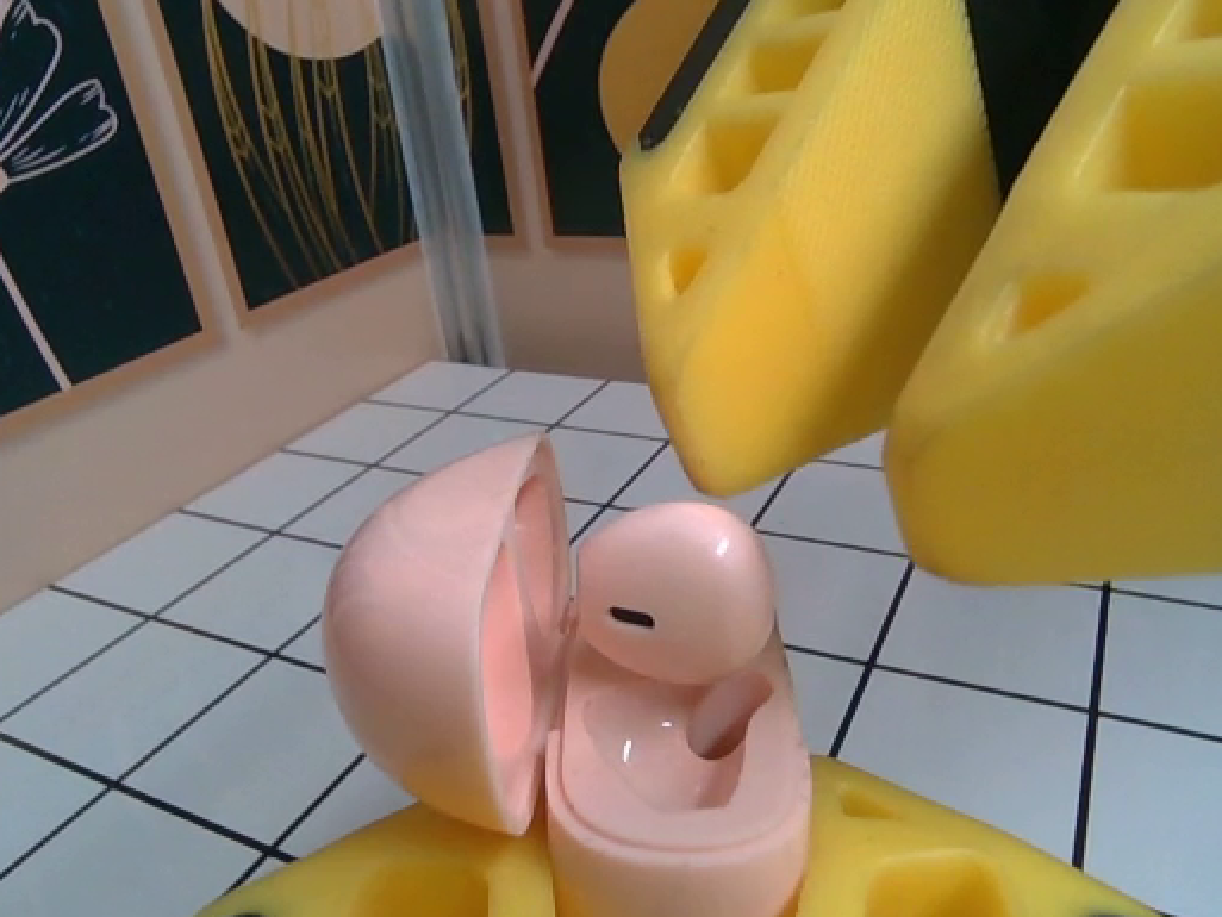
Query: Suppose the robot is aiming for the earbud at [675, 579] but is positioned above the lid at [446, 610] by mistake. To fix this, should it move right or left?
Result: right
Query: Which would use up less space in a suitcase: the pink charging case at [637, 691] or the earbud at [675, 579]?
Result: the earbud
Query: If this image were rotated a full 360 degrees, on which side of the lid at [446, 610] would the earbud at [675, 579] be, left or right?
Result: right
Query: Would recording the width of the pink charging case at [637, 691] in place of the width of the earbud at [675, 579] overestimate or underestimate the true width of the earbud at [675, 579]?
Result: overestimate
